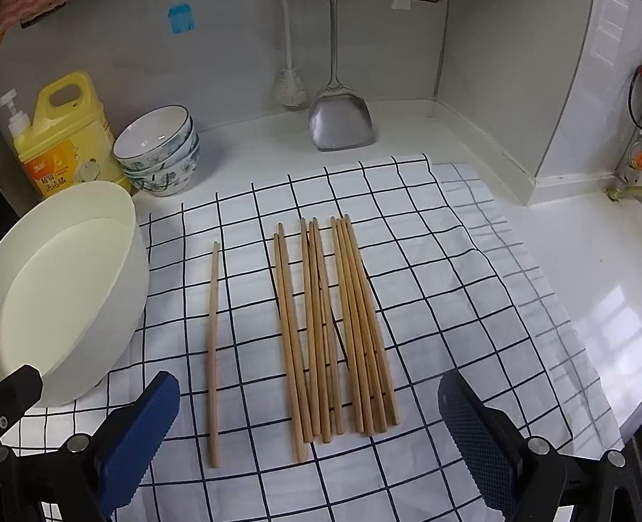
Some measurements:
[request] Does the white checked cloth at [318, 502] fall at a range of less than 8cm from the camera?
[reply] No
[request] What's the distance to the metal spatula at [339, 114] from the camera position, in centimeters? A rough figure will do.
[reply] 42cm
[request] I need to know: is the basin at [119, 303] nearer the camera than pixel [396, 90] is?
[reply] Yes
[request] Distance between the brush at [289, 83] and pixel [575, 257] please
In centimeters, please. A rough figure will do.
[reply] 48cm
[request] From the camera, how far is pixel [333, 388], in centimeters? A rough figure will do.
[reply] 25cm
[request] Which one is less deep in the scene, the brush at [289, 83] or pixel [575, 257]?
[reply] Pixel [575, 257]
